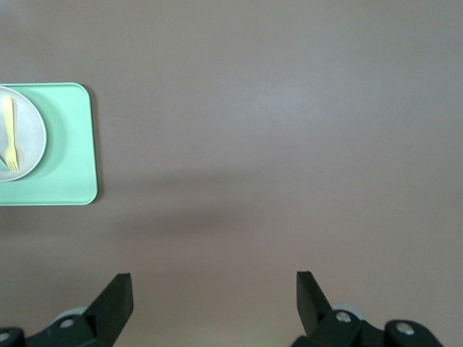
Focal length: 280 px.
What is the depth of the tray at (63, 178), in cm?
62.0
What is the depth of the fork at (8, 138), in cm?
60.5
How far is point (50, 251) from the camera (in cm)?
65.0
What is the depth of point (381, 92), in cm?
58.5
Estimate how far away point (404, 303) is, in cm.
64.8
